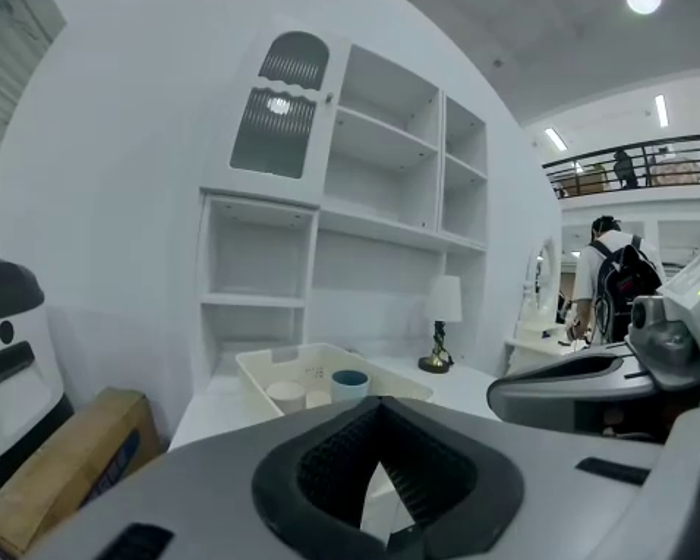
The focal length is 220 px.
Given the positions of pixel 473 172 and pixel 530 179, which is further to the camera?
pixel 530 179

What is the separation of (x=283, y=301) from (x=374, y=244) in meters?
0.488

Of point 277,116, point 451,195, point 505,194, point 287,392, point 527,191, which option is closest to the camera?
point 287,392

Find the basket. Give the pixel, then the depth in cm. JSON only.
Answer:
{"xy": [258, 373], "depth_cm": 47.4}

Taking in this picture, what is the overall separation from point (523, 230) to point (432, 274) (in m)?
0.957

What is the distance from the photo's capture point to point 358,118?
59.8 cm

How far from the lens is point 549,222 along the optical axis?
4.947 feet

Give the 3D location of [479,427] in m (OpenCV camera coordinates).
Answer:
(0.045, 0.053, 0.062)

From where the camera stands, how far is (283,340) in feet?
2.590

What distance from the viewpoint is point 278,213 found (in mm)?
585

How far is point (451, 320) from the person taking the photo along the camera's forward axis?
755 mm

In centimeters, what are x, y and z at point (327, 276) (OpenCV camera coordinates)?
(-8.7, -1.4, 84.7)

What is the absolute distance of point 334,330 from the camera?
2.839ft

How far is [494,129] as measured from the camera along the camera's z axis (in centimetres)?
115.0

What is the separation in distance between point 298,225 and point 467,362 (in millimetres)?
882

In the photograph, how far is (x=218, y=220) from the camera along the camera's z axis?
0.586 metres

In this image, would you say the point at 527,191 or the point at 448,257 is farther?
the point at 527,191
